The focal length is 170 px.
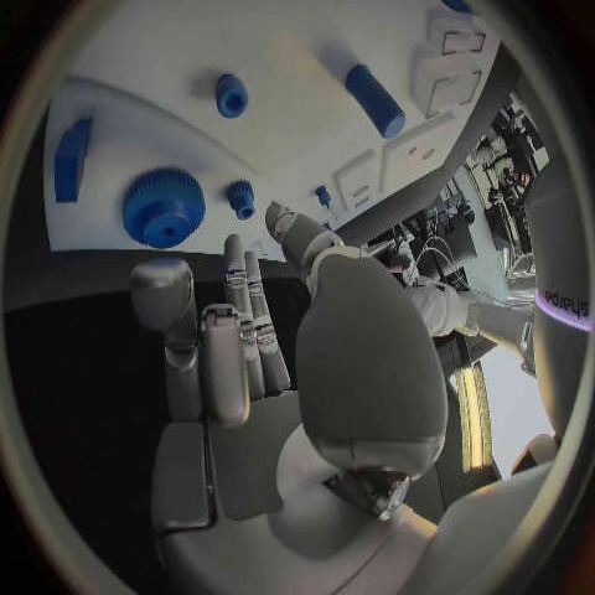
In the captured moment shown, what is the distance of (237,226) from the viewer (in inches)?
6.78

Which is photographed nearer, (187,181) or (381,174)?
(187,181)

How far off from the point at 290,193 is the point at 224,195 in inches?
2.86

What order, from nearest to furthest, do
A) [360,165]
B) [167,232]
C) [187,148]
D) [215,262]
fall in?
[187,148], [167,232], [360,165], [215,262]

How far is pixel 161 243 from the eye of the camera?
9.9cm

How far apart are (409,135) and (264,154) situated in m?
0.168

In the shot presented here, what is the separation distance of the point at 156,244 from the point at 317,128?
5.51 inches

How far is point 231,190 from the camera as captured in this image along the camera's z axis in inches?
4.70

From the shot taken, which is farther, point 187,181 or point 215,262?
point 215,262

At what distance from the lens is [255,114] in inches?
3.01

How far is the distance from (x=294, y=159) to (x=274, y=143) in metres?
0.028

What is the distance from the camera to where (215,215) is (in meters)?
0.139

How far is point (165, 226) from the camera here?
88mm

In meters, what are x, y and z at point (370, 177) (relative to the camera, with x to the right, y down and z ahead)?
(0.101, -0.125, 0.183)

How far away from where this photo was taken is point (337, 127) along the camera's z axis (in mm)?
106

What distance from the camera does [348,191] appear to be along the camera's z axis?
0.642 ft

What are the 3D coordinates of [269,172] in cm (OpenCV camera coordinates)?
(-2.0, -8.5, 12.7)

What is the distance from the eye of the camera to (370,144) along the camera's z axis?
0.136 metres

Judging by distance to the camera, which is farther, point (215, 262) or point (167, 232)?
point (215, 262)

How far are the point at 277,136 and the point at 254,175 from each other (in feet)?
0.110

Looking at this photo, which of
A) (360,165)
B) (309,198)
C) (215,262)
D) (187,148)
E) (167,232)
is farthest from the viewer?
(215,262)

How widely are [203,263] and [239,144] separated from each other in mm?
165

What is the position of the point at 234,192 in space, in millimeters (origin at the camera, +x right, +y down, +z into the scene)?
(-45, -66, 118)
